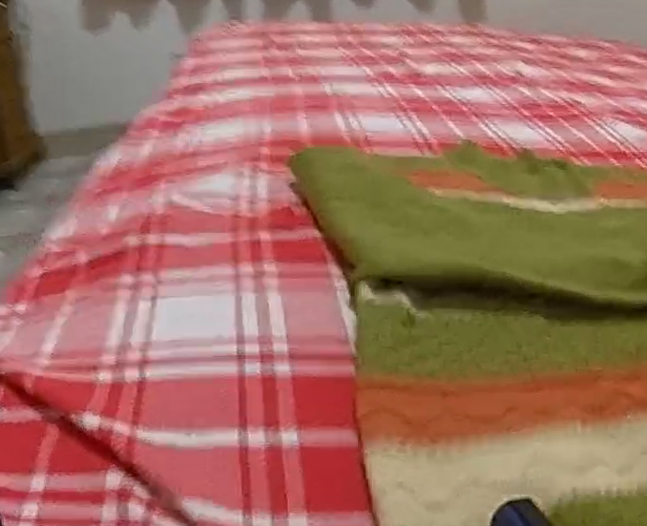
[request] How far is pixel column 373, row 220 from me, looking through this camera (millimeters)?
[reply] 358
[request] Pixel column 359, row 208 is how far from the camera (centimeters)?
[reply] 36.8
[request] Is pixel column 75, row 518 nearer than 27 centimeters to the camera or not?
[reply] yes
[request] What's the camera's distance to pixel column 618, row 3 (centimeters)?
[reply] 219.1
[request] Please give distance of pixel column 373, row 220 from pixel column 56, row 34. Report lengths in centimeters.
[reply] 224.6
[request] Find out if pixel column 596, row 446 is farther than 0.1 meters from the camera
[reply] yes
